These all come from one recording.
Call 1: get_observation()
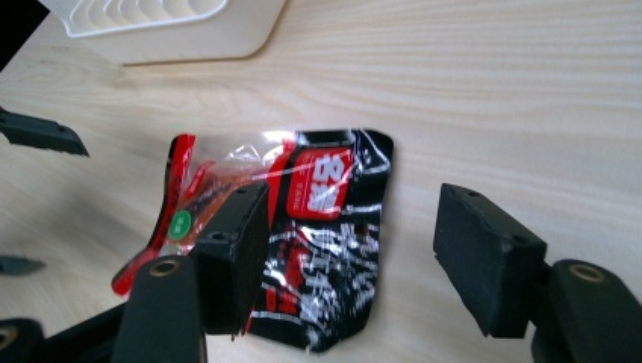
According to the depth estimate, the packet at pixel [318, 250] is 165 mm from the camera.
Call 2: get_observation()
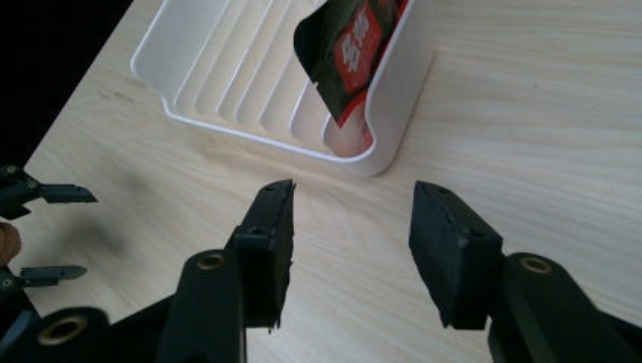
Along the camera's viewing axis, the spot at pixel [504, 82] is 236 mm out.
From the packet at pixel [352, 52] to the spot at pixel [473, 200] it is 132 mm.
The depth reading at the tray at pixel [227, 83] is 272 mm.
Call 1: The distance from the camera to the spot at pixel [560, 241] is 135 mm.
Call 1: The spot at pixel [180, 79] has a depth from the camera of 302 mm.
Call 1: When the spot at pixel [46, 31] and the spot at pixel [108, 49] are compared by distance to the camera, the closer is the spot at pixel [108, 49].
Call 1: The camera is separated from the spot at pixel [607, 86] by 153 mm.
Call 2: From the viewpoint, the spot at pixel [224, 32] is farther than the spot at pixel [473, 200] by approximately 75 mm.
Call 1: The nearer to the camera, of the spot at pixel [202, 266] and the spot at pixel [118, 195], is the spot at pixel [202, 266].
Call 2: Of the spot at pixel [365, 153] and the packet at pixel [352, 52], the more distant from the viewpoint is the spot at pixel [365, 153].
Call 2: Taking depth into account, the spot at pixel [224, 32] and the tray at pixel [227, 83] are 59 mm apart.
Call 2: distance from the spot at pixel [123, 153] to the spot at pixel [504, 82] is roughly 413 mm
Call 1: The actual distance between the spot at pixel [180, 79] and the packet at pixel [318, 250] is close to 227 mm.
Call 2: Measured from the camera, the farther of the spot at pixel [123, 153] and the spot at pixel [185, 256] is the spot at pixel [123, 153].
